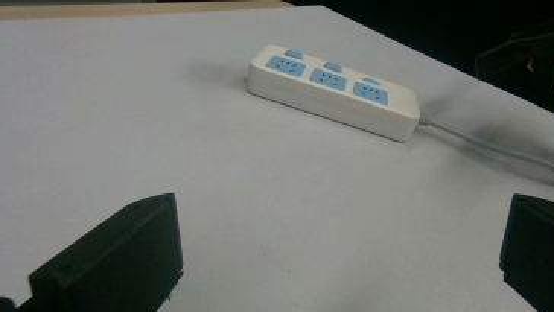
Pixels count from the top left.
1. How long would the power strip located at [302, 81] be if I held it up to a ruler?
0.162 m
